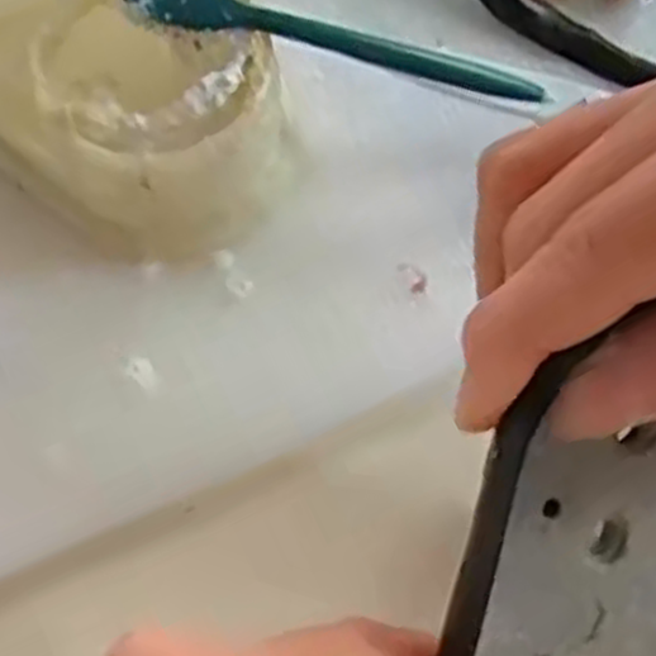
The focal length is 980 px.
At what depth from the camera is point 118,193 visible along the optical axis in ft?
0.899

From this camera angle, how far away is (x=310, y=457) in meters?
0.289

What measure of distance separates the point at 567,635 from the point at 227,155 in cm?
15.5

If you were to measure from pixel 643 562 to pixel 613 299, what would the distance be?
62 millimetres

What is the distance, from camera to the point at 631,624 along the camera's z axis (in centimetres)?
19.4

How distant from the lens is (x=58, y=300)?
0.290 metres

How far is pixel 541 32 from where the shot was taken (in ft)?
1.098

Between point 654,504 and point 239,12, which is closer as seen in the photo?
point 654,504

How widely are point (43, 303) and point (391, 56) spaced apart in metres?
0.125

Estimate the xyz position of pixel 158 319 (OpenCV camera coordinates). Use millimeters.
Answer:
(-50, -2, 290)

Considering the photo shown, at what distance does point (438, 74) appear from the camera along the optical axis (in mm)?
293

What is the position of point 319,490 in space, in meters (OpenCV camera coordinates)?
(-0.002, 0.047, 0.281)

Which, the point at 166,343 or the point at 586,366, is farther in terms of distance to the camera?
the point at 166,343

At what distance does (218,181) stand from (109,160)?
31 millimetres

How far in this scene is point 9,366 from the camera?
0.283m

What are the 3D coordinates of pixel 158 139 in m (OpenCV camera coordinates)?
(-0.046, -0.051, 0.268)

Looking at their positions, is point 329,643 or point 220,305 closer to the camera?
point 329,643

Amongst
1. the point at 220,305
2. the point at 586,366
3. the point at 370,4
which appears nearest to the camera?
the point at 586,366

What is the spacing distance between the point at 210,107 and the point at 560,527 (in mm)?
151

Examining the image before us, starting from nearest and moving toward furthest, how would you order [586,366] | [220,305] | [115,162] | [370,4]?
[586,366], [115,162], [220,305], [370,4]

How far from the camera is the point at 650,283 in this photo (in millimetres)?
158

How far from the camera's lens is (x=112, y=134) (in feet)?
0.874

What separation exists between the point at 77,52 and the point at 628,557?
0.681 feet
